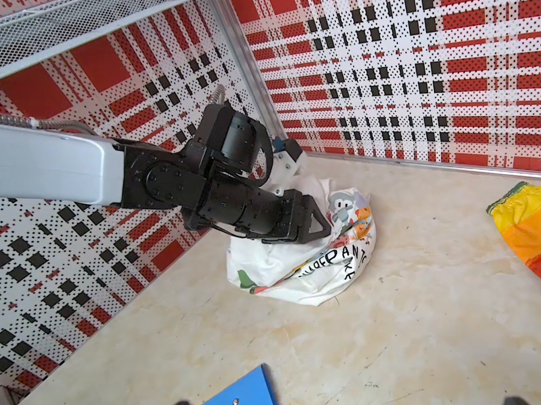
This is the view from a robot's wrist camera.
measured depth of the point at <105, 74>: 72.3 centimetres
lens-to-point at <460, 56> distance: 52.5 centimetres
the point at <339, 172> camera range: 75.9 centimetres
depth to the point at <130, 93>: 75.1 centimetres
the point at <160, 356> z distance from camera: 55.9 centimetres
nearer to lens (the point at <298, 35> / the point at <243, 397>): The point at <243, 397>
